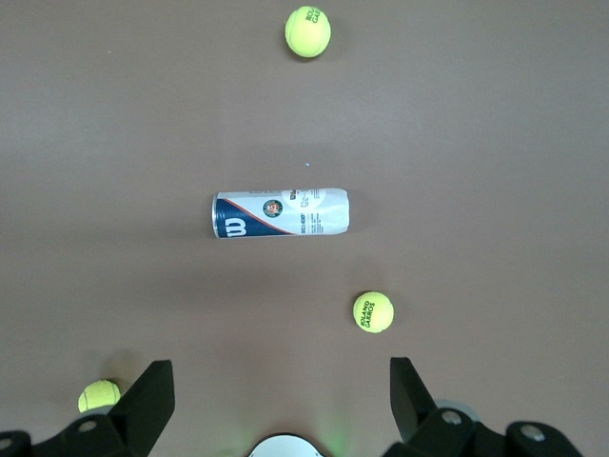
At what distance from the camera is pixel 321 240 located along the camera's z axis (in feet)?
2.119

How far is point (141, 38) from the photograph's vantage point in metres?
0.581

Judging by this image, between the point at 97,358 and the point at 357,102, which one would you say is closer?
the point at 357,102

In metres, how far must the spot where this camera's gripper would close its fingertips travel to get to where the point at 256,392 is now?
0.597

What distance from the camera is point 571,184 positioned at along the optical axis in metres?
0.628

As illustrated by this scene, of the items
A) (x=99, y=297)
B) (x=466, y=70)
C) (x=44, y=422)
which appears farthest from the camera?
(x=44, y=422)

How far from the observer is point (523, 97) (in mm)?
601

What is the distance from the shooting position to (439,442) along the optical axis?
94 millimetres

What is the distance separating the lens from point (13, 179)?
2.036 feet

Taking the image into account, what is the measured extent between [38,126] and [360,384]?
2.375 feet

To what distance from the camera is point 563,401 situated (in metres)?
0.707

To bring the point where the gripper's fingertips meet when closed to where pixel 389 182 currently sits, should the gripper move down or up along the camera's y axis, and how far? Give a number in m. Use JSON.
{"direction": "up", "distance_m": 0.141}

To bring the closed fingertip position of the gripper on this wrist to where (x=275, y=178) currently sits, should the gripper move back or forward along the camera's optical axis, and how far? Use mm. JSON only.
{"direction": "forward", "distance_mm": 461}

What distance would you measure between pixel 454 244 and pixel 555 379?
0.343 meters

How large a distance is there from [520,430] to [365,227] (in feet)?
1.805

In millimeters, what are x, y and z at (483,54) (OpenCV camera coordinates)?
(286, -283, 588)

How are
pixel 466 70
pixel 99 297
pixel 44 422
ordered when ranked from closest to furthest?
pixel 466 70 < pixel 99 297 < pixel 44 422

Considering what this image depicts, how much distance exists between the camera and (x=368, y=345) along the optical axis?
2.241 ft

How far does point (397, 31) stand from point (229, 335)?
0.592m

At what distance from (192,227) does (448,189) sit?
446 mm

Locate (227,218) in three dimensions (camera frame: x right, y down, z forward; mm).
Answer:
(-120, -18, 562)

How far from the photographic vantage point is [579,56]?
58.9 centimetres

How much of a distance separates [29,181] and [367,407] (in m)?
0.733

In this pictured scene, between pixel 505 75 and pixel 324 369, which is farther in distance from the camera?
pixel 324 369

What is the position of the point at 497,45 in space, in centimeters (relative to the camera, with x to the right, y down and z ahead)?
(30.6, -29.7, 58.6)

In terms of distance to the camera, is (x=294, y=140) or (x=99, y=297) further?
(x=99, y=297)

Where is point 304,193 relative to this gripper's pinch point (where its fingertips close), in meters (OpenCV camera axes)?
(0.008, -0.116, 0.412)
